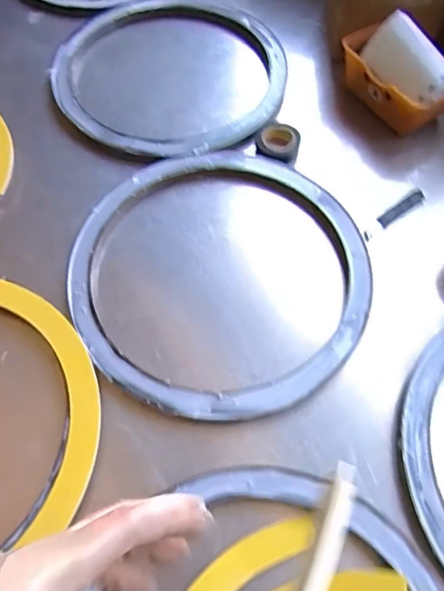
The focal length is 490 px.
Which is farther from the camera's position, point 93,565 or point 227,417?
point 227,417

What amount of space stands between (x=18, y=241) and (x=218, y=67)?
39.5 cm

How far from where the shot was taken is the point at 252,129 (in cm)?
65.0

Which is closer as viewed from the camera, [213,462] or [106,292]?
[213,462]

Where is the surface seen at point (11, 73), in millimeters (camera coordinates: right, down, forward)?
(-317, -336, 736)

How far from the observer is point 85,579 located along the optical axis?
25.1 centimetres

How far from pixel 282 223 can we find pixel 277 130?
0.451 ft

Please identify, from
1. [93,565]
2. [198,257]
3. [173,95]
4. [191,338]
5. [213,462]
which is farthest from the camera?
[173,95]

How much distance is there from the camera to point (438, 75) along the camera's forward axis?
58.5 centimetres

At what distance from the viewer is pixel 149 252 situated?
58.9 cm

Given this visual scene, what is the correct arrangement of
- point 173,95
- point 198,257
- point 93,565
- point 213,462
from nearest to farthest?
1. point 93,565
2. point 213,462
3. point 198,257
4. point 173,95

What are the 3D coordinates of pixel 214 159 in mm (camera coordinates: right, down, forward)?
(-9, -175, 629)

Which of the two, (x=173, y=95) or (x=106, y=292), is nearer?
(x=106, y=292)

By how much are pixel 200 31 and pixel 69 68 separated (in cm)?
22.3

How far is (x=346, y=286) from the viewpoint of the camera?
558 mm

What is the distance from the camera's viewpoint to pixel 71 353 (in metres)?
0.509

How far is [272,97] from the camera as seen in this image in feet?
2.255

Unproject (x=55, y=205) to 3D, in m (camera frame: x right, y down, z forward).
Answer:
(-0.215, -0.117, 0.634)

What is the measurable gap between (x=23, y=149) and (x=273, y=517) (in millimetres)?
570

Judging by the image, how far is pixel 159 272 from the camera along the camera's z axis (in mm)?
575

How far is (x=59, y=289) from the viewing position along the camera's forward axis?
0.567m

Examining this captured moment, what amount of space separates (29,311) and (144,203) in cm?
19.1

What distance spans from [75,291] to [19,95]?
0.363 m
